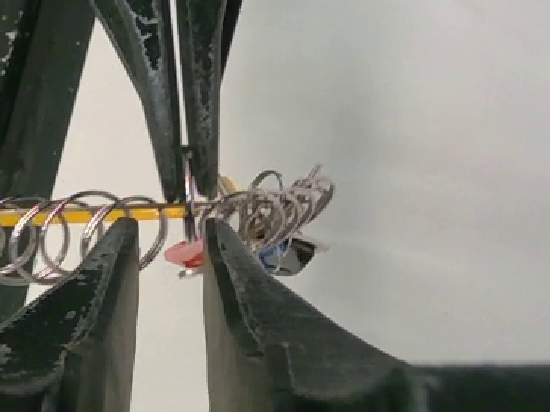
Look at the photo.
Does the spot at (71, 302) sit beyond the 7 inches mark from the camera? (Y/N)

N.

How far off is the spot at (159, 380) from whoever took this picture (inches)? Roughly is fine.

14 inches.

What is the distance between the camera and the spot at (537, 358) (inches)? Roughly is fine.

16 inches.

What's the camera's distance to the spot at (11, 43) (inches)? Roughly is fine.

13 inches.

If I'm looking through this camera, how far away is the spot at (378, 338) (inches)? Roughly is fine.

15 inches.

How far is the spot at (285, 152) from where the picture was taken (inches)? Roughly is fine.

15 inches.

What distance separates the spot at (38, 197) from the camera (inches)? Roughly is fine.

13 inches.

